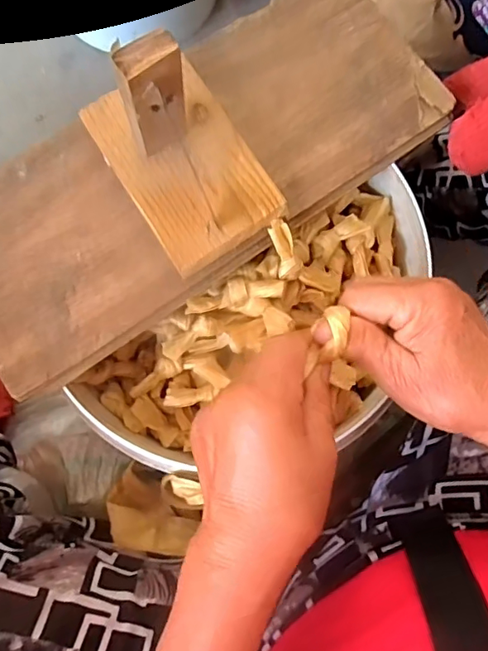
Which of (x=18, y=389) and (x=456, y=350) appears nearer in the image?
(x=456, y=350)

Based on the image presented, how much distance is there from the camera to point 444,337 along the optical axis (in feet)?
0.864

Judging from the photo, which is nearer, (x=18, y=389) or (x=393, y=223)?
(x=18, y=389)

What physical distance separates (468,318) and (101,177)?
272mm

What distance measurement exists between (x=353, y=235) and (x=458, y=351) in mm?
168

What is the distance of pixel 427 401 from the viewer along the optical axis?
273 millimetres

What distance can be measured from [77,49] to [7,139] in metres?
0.174

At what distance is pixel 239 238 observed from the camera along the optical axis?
35.8 cm

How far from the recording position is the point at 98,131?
0.370 m

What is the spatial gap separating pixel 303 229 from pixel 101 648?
1.071 feet

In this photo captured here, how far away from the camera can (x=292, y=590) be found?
0.359 metres

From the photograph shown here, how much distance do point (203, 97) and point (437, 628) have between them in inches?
14.16

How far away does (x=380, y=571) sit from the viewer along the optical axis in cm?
31.8

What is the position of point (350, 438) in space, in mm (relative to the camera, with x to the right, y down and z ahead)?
(80, 85, 388)

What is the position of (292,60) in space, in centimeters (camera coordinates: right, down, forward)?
(3.7, -20.5, 39.8)

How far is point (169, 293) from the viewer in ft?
1.212

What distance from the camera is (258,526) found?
0.250 m

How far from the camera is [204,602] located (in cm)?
24.5

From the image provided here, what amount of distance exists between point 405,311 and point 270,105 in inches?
8.42

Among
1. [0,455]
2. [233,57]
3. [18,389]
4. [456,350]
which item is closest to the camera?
[456,350]

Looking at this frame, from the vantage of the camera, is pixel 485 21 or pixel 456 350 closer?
pixel 456 350

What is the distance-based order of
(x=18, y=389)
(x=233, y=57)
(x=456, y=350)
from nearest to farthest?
1. (x=456, y=350)
2. (x=18, y=389)
3. (x=233, y=57)

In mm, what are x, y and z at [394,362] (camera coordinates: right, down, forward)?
(80, 20, 274)
